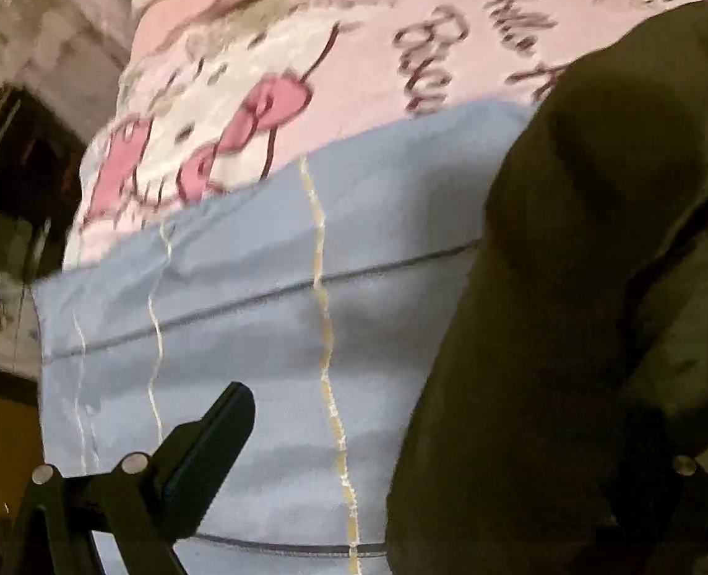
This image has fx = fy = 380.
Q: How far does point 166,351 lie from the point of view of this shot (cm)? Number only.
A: 27.7
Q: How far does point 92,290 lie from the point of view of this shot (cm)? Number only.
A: 35.4
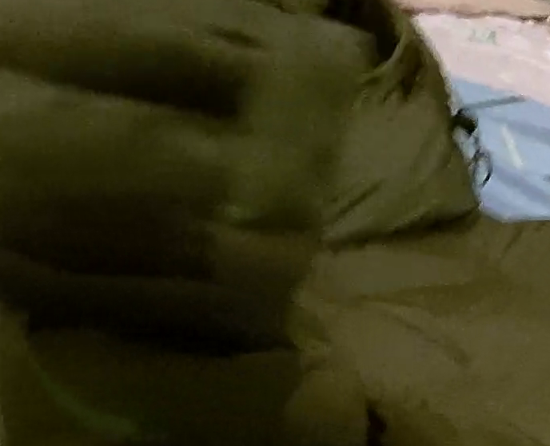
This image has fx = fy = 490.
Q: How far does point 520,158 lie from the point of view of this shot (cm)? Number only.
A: 43.9
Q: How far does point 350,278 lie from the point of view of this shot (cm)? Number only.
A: 26.7
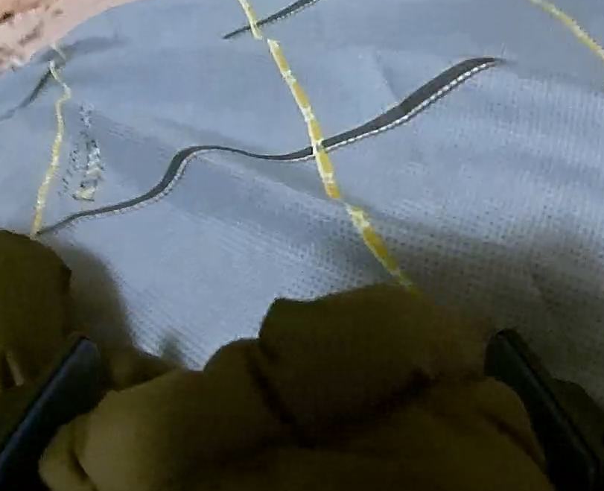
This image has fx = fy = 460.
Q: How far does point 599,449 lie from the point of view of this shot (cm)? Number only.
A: 6.2
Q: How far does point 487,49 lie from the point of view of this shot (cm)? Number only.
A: 17.3
